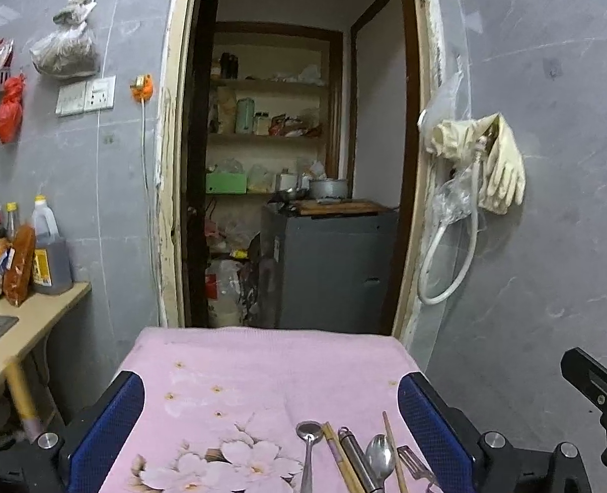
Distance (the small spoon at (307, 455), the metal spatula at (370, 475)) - 77 mm
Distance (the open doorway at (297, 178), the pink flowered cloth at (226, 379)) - 1711 mm
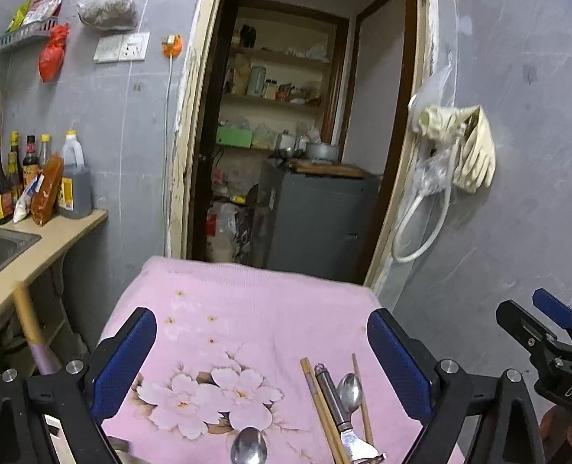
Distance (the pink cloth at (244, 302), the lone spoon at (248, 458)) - 276 mm
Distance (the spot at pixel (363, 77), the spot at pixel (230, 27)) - 893 mm
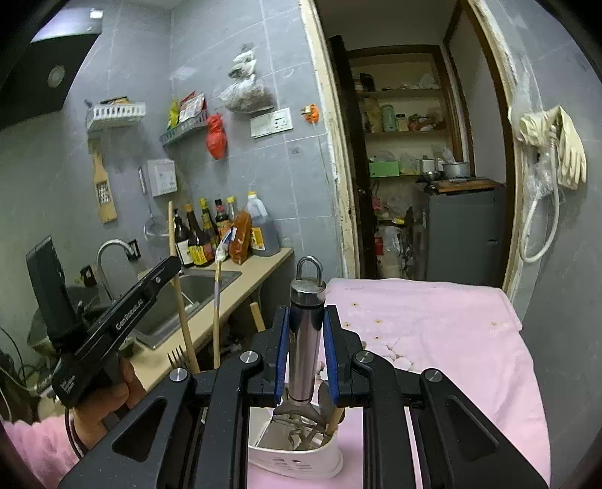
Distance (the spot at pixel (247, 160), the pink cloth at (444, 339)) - 883 mm
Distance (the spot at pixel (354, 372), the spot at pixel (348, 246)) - 814 mm
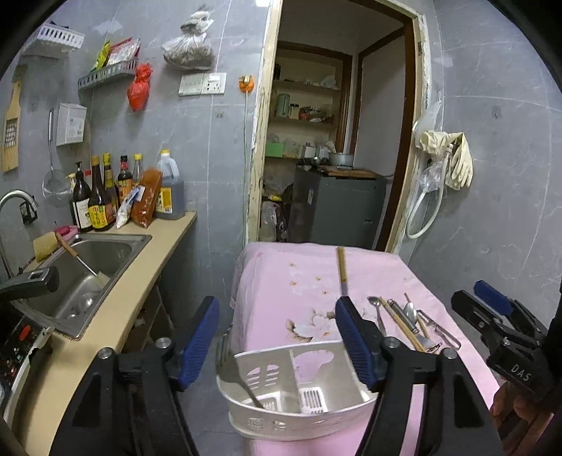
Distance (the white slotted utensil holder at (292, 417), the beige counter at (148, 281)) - 412 mm
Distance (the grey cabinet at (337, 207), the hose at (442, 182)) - 653 mm
